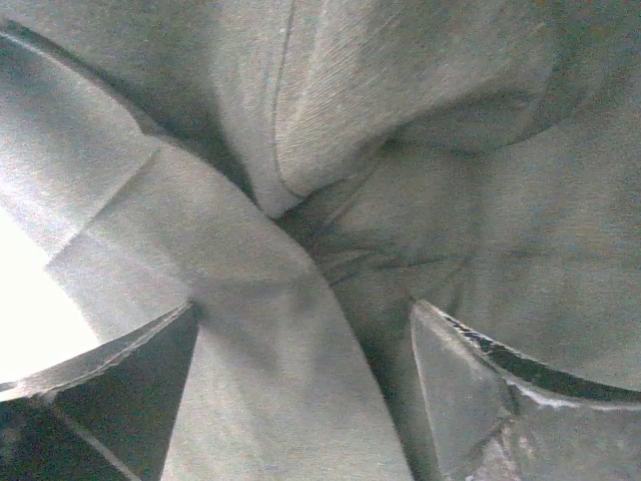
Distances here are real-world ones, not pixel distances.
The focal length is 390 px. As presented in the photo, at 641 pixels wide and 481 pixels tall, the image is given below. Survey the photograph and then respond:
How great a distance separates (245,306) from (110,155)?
0.207 ft

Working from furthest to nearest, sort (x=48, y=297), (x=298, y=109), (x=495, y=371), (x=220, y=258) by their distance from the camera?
(x=48, y=297) → (x=220, y=258) → (x=298, y=109) → (x=495, y=371)

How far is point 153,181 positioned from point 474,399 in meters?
0.107

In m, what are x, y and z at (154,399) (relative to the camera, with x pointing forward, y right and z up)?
(0.105, -0.047, -0.042)

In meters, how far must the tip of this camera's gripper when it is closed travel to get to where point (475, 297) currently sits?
0.070

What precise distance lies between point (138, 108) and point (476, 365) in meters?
0.120

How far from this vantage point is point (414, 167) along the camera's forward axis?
0.140m

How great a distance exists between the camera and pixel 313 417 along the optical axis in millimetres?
129

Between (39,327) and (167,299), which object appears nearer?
(167,299)

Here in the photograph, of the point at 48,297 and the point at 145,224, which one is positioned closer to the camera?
the point at 145,224

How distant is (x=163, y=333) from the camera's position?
112 mm

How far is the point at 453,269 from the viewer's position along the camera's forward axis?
15.6cm

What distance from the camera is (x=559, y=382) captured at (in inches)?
2.82

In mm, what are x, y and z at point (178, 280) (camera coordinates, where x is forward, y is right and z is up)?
(128, -48, -12)

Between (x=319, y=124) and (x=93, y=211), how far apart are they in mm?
76

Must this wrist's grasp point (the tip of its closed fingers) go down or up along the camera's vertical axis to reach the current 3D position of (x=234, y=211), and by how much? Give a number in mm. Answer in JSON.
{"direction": "up", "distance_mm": 35}

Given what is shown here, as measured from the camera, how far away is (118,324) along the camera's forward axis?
0.459ft

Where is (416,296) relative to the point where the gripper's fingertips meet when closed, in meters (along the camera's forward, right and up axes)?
(0.008, 0.044, 0.004)

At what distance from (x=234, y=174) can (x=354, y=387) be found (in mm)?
80

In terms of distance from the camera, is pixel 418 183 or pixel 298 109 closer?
pixel 298 109

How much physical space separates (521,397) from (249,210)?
90 millimetres

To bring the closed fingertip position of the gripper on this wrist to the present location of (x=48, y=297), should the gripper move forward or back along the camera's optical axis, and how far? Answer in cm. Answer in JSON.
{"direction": "forward", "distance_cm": 9.6}

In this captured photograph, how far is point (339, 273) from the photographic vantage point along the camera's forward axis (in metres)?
0.149

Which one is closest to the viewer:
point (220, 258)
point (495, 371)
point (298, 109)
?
point (495, 371)

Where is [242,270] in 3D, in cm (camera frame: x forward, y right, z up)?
(12.4, -2.6, -0.8)

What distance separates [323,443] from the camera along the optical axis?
129mm

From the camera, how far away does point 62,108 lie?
11.6 cm
